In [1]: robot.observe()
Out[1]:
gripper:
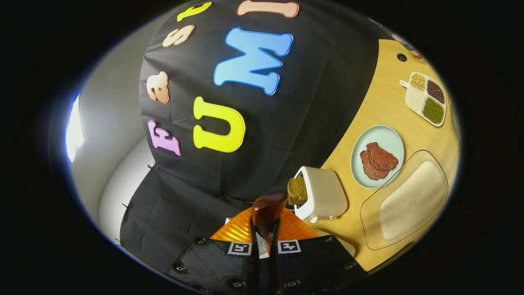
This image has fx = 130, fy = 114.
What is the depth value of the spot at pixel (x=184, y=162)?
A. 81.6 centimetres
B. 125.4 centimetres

A

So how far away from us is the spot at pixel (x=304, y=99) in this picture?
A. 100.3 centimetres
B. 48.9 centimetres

B

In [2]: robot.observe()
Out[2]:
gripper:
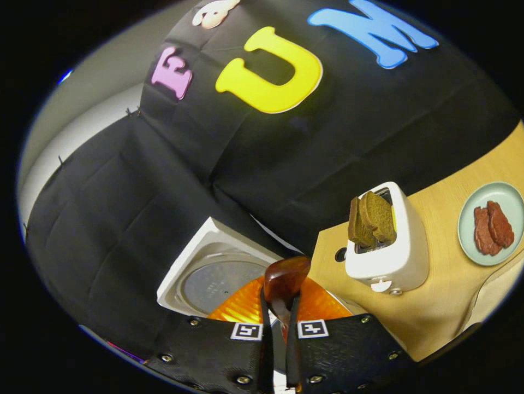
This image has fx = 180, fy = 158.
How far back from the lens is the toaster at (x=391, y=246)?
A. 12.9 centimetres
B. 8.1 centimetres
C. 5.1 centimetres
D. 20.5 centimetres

D

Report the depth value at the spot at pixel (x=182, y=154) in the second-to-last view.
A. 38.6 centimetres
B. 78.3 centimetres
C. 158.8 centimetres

B

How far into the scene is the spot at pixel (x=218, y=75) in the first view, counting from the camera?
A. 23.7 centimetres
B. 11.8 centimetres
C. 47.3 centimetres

C

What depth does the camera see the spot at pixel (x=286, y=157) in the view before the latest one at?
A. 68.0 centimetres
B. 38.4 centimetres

A

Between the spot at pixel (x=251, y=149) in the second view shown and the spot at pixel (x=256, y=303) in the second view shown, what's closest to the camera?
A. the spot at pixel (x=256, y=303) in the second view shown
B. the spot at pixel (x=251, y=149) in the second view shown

A

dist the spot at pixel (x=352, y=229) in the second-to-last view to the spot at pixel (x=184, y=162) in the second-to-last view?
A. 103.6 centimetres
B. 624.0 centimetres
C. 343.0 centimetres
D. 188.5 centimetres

A

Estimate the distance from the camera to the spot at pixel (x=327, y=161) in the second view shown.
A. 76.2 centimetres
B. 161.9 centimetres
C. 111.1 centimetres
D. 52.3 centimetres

D

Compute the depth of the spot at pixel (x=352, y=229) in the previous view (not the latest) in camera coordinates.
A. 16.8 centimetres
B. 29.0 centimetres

B

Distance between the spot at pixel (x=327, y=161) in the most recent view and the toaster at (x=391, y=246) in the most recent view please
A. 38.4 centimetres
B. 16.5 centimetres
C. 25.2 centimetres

A

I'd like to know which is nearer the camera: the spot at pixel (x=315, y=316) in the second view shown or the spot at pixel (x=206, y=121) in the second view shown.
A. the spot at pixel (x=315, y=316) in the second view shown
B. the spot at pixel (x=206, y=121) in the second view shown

A

